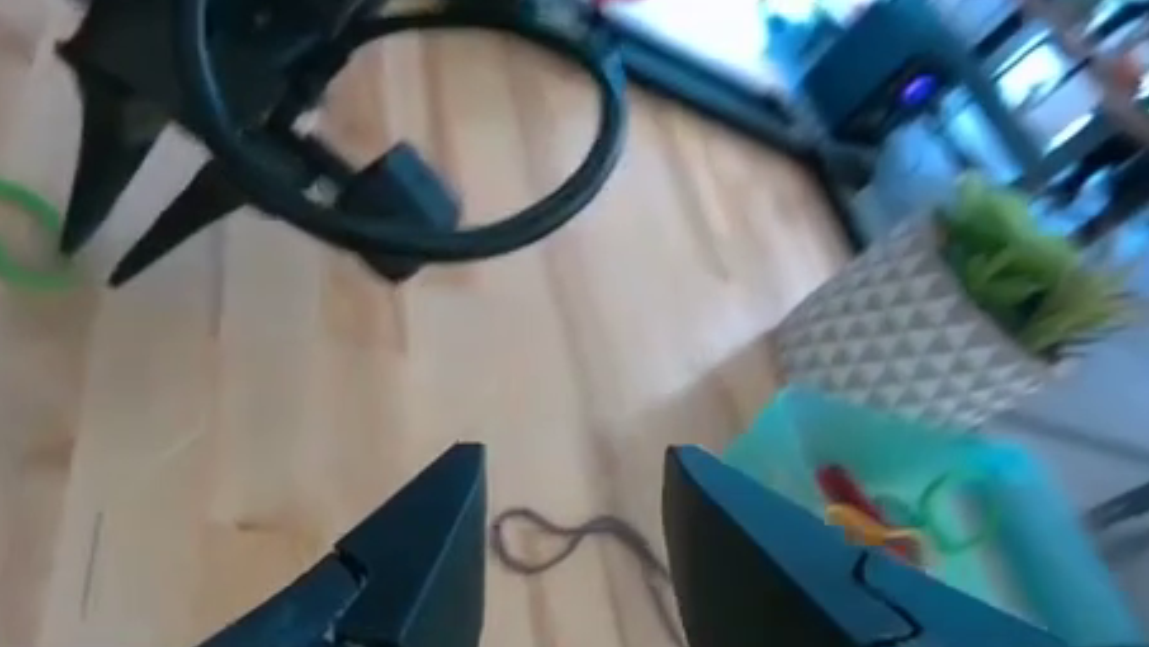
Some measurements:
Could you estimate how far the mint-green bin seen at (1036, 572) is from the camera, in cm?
Approximately 52.9 centimeters
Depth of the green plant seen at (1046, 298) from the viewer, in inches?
Approximately 18.1 inches
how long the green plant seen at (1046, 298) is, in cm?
Approximately 10.7 centimeters
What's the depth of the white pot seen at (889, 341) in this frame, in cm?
Approximately 48.5 centimeters
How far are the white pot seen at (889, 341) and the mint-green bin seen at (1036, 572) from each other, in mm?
Approximately 193 millimeters
